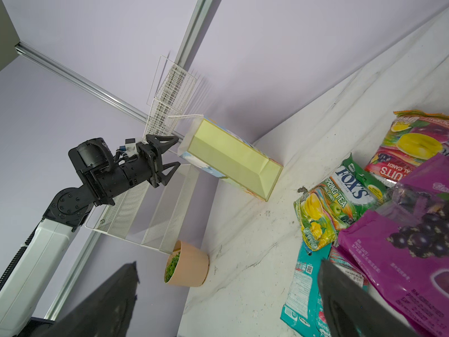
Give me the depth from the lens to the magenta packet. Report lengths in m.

0.184m.

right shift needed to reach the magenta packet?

Yep

